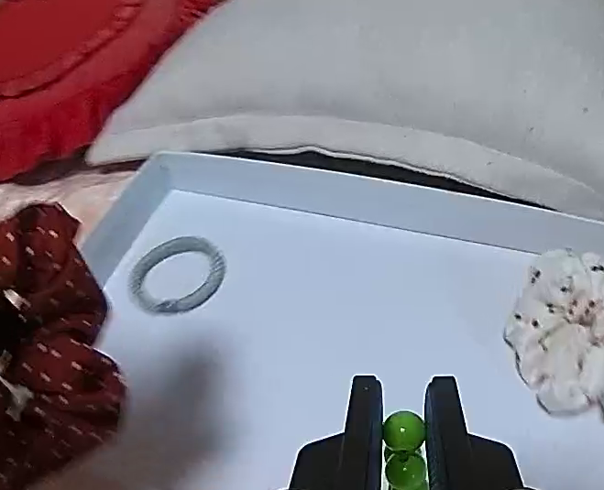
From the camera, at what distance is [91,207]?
398 millimetres

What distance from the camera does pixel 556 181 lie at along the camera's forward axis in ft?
0.971

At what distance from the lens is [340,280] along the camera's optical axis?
32.9 centimetres

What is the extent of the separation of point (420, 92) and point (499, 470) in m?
0.268

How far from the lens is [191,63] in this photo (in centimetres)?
39.4

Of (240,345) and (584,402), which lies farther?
(240,345)

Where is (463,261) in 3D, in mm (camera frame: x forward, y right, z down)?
(327, 96, 10)

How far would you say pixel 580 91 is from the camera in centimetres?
29.7

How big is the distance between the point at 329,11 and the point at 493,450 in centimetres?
33.6

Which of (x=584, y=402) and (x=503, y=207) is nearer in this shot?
(x=584, y=402)

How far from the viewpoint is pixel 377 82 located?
0.328 m

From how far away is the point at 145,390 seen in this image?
0.293m

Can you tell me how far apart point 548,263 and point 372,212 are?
0.393 feet

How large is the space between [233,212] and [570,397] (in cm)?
24.2

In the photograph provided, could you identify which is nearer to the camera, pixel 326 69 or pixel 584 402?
pixel 584 402

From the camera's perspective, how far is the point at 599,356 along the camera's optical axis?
9.23 inches

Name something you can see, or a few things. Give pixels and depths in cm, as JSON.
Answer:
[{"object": "shallow white tray", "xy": [294, 197], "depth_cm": 36.7}]

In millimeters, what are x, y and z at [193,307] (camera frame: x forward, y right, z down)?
(327, -64, 36)
